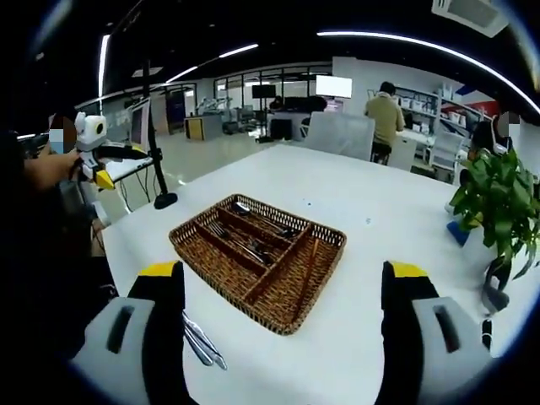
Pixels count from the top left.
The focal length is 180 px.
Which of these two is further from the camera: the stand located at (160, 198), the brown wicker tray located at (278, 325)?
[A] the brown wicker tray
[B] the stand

[B] the stand

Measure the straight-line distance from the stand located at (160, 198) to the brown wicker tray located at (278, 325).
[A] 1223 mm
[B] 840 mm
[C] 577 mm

[C] 577 mm

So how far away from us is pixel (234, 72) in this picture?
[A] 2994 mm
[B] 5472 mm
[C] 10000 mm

[B] 5472 mm

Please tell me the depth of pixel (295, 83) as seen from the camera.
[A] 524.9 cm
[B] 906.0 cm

[A] 524.9 cm

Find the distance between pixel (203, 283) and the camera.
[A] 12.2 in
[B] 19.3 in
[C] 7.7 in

[A] 12.2 in

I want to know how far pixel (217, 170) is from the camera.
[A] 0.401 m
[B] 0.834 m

[B] 0.834 m

